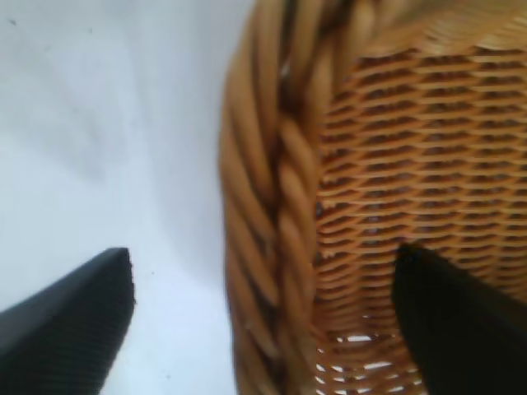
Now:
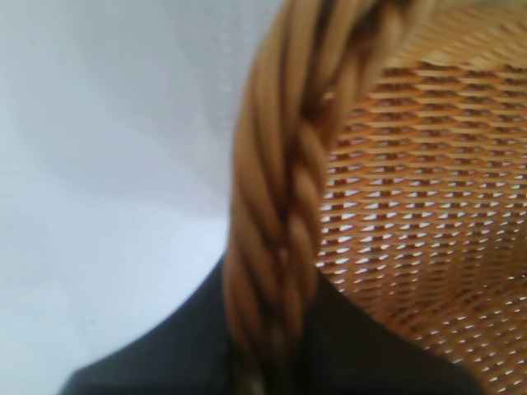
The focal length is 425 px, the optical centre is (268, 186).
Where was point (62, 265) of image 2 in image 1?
[161, 195]
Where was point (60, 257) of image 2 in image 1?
[161, 184]
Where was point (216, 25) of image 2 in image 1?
out of view
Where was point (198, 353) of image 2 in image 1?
on the gripper
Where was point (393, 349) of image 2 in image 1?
on the gripper
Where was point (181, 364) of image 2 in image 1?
on the gripper
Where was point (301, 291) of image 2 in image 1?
on the gripper
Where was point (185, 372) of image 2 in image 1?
on the gripper
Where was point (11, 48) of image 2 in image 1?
out of view
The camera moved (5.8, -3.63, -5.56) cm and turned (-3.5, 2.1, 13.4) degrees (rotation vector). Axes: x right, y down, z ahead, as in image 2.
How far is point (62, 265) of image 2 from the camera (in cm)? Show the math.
In image 1: (161, 195)
Lens distortion: small
With the camera's turn undone = (161, 195) rotated by (3.5, -2.1, -13.4) degrees = (147, 196)
Disparity in x = 147 - 62 = 85 px
Pixels from centre = 147 - 268 = -121 px
Depth = (focal length × move right - pixels from centre × move ahead) / disparity = (425 × 5.8 - (-121) × (-5.56)) / 85 = (2465 - 672.76) / 85 = 1792.24 / 85 = 21.1 cm
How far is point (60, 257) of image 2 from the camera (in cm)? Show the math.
In image 1: (161, 184)
Lens distortion: small
With the camera's turn undone = (161, 184) rotated by (3.5, -2.1, -13.4) degrees = (144, 185)
Disparity in x = 144 - 60 = 84 px
Pixels from centre = 144 - 268 = -124 px
Depth = (focal length × move right - pixels from centre × move ahead) / disparity = (425 × 5.8 - (-124) × (-5.56)) / 84 = (2465 - 689.44) / 84 = 1775.56 / 84 = 21.1 cm
